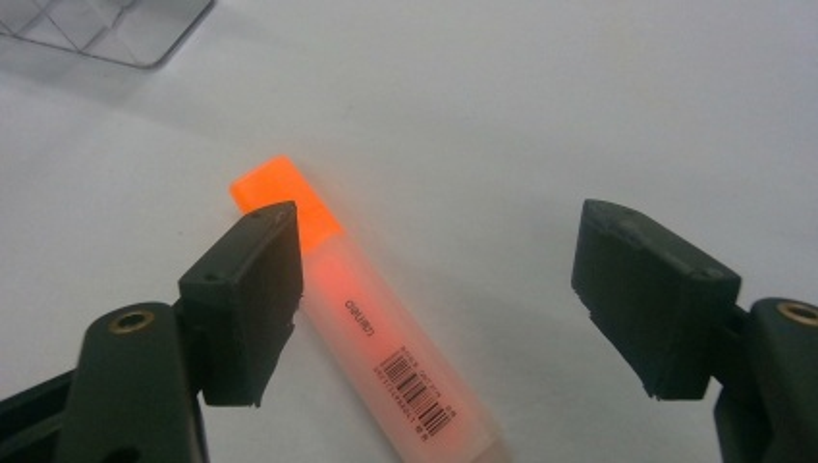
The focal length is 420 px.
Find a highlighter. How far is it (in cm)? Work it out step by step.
Position in the image: (386, 338)
Edge pixels: (329, 352), (398, 299)
Apparent size = sqrt((398 - 329)^2 + (352 - 299)^2) = 87 px
Real size ≈ 2.5 cm
Distance = focal length * real size / apparent size = 420 * 2.5 / 87 = 12.1 cm
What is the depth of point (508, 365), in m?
0.13
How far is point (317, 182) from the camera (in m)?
0.16
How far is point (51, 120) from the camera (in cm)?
18.3
